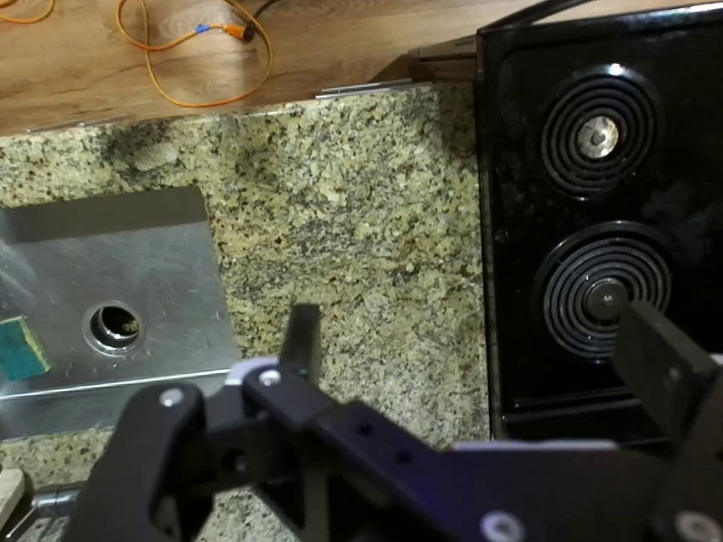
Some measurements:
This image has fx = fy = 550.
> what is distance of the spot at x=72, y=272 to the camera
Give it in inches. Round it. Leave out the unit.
41
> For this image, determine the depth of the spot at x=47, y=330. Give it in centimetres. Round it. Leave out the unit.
108
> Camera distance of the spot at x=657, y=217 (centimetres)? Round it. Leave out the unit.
79
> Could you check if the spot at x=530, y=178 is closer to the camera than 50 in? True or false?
True
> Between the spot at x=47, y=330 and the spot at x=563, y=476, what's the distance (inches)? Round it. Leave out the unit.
47
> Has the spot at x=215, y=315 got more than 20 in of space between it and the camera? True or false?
True
